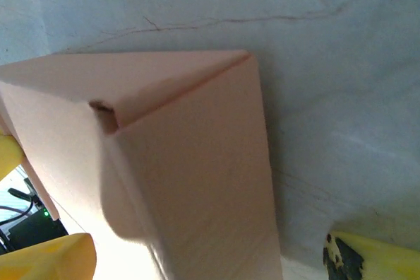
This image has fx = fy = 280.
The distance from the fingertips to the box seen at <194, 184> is 4 cm.
